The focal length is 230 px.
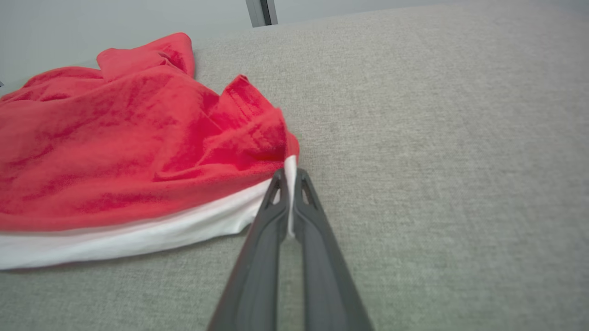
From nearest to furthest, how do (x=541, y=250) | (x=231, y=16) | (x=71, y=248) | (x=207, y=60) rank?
(x=541, y=250) < (x=71, y=248) < (x=207, y=60) < (x=231, y=16)

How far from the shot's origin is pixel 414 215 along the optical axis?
10.7 cm

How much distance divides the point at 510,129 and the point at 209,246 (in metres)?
0.184

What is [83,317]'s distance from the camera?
103 mm

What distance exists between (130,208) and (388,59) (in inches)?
8.59

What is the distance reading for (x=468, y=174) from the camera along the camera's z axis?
11.6 cm

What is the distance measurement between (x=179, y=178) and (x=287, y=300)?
0.081 meters

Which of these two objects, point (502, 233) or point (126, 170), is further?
point (126, 170)

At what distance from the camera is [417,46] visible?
20.7 cm

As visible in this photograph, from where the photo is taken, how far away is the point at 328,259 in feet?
0.206

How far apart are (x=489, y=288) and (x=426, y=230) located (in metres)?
0.031

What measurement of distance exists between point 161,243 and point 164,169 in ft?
0.127

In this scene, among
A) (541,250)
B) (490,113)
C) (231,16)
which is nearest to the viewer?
(541,250)

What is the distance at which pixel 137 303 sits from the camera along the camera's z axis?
0.103 meters

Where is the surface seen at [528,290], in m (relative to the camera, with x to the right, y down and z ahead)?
(0.093, 0.050, 0.082)

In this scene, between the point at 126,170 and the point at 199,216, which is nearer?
the point at 199,216

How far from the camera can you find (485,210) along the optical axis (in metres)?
0.103

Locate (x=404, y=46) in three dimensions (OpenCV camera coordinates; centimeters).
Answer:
(10.5, -10.9, 20.9)

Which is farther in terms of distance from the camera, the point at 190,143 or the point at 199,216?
the point at 190,143

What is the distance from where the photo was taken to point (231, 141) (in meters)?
0.121

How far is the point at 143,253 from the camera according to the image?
11.7cm

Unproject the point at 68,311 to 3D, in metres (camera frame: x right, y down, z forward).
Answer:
(-0.112, 0.075, 0.105)
